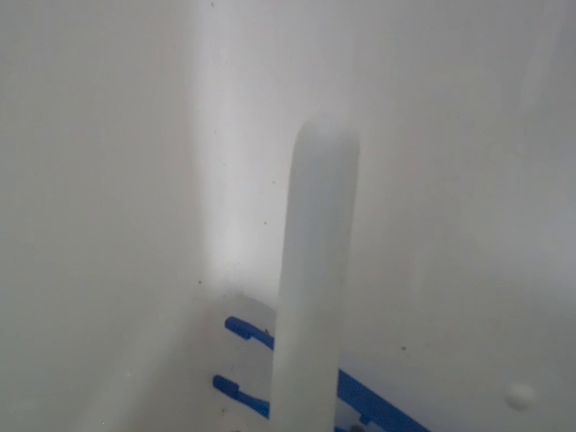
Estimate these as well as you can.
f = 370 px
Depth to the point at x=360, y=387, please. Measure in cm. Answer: 11.9
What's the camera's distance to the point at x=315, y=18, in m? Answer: 0.101
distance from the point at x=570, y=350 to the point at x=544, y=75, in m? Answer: 0.064
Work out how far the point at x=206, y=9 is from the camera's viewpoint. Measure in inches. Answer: 4.2
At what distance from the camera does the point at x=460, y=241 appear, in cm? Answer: 9.9
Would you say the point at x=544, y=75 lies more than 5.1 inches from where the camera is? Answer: no
